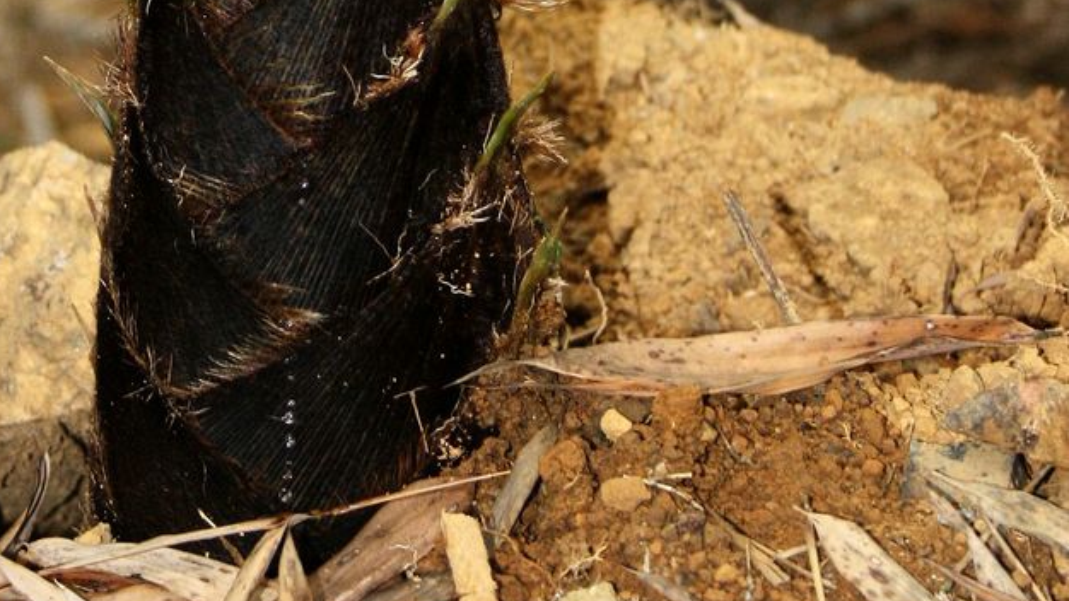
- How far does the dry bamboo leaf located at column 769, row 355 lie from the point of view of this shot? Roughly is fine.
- 799 mm
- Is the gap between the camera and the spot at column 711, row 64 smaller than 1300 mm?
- yes
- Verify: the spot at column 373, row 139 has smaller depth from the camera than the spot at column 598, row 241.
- yes
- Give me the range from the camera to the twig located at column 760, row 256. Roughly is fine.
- 829 mm
